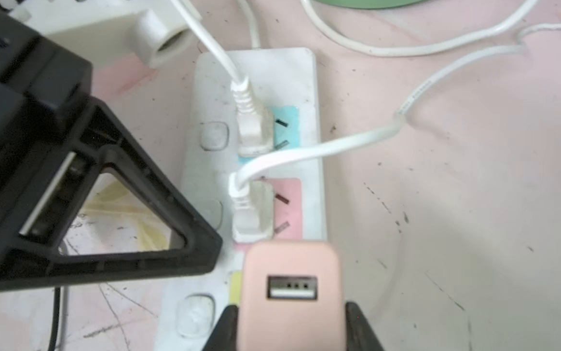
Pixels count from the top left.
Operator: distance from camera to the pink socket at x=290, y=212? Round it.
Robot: 16 centimetres
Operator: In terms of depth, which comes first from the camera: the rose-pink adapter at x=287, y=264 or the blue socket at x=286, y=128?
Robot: the rose-pink adapter
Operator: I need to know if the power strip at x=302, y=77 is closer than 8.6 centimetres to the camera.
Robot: no
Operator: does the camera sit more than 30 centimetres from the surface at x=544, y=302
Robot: no
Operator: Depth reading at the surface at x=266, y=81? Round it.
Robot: 20 centimetres
